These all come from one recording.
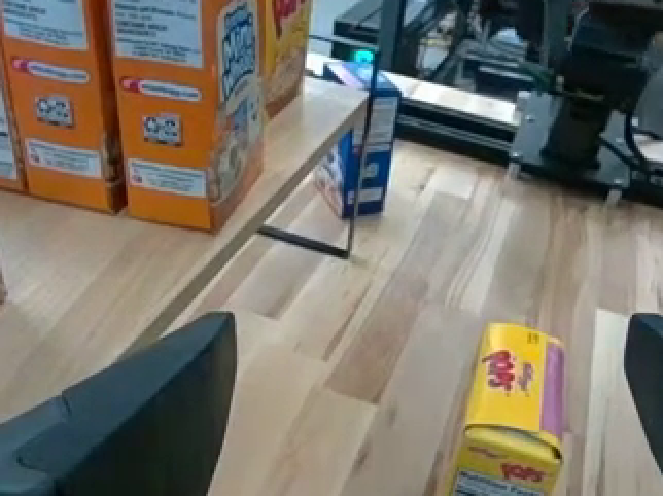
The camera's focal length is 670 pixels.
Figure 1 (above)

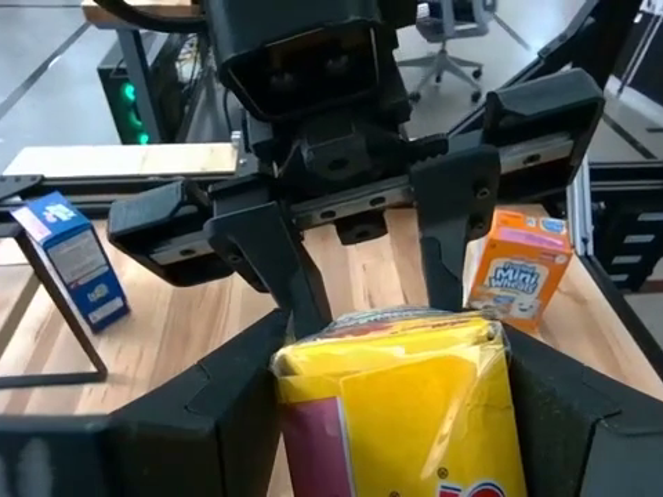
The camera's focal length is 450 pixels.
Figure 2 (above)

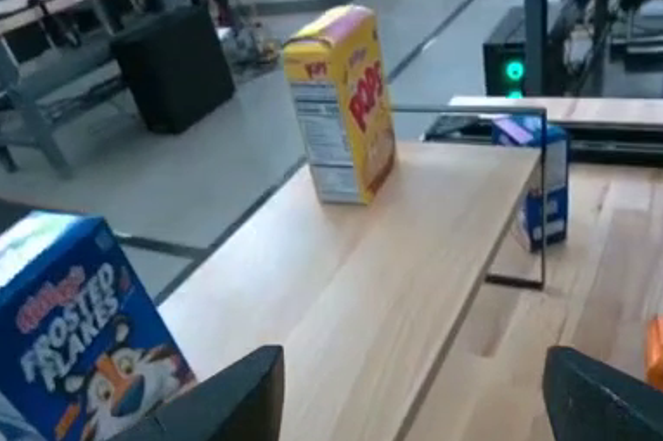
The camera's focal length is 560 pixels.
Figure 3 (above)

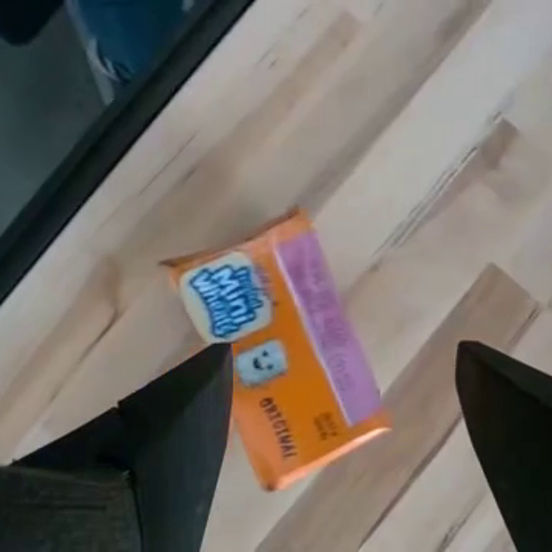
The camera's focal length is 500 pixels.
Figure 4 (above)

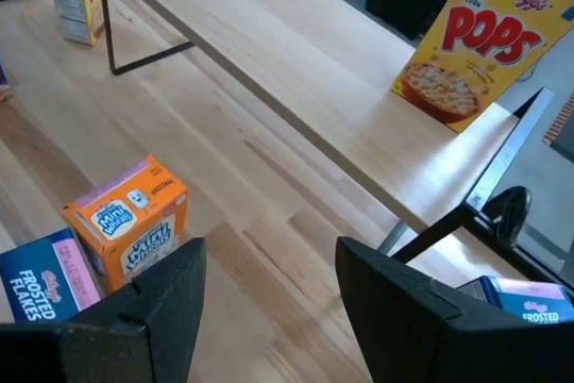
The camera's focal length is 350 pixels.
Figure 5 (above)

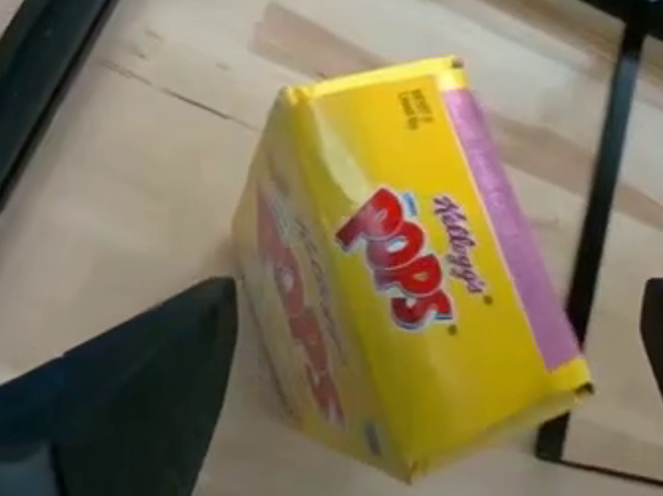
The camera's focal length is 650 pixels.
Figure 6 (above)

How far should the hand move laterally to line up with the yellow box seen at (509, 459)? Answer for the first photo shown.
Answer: 4.2 centimeters to the right
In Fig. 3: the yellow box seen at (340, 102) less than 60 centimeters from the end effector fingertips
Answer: yes
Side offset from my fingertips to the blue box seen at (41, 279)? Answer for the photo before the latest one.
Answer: 12.0 centimeters to the left
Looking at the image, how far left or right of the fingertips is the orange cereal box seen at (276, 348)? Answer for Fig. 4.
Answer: 1.8 centimeters to the left
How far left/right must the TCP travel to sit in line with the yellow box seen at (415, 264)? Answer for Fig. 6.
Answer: 0.6 centimeters to the left
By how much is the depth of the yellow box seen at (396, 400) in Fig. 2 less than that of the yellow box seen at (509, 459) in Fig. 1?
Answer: 19.2 centimeters
